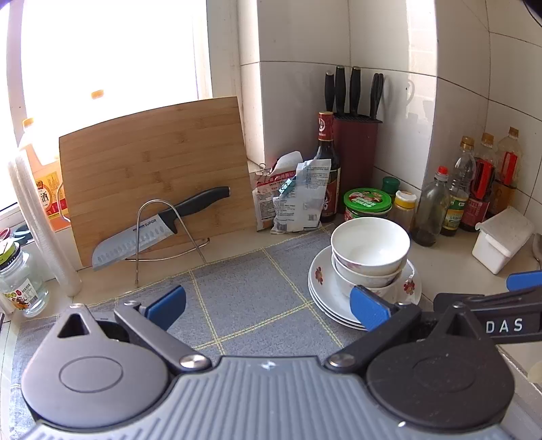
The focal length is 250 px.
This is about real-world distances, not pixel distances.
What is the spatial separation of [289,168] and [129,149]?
0.327 metres

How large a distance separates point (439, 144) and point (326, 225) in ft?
1.037

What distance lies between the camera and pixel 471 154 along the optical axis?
1.328 ft

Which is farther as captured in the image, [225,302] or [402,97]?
[402,97]

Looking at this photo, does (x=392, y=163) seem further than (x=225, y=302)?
Yes

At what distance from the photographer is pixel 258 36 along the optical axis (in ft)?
1.346

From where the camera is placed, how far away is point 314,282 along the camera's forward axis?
1.195 ft

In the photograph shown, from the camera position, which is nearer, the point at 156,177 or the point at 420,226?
the point at 156,177

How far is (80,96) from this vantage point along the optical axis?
1.152 ft

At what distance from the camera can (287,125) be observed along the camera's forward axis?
537 millimetres

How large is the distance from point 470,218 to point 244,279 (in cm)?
56.2

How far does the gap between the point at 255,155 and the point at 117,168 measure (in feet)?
1.073

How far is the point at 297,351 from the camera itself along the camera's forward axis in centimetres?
31.0

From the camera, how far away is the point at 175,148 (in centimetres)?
40.8

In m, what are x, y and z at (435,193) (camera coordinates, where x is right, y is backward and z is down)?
(0.332, -0.423, -0.066)

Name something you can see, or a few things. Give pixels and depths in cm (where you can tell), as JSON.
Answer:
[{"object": "bamboo cutting board", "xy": [152, 169], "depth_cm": 40.0}, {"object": "wire rack", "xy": [138, 237]}]

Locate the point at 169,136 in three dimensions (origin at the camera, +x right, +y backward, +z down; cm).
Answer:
(-17.4, -40.0, -15.8)

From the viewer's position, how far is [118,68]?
43.3 centimetres
